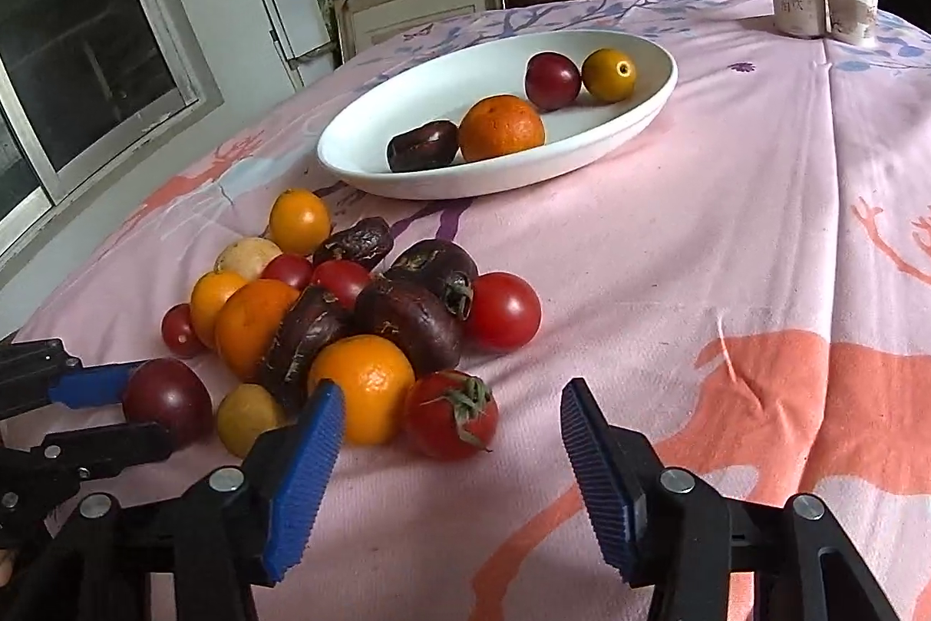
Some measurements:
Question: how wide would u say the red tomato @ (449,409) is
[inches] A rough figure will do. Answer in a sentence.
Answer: To fit around the red tomato @ (449,409), the fingers should spread 1 in.

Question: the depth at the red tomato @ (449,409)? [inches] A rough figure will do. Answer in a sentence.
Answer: The distance from the camera to the red tomato @ (449,409) comes out to 5 in.

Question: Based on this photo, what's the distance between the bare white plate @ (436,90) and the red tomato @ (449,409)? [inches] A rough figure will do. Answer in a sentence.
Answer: The actual distance between the bare white plate @ (436,90) and the red tomato @ (449,409) is close to 13 in.

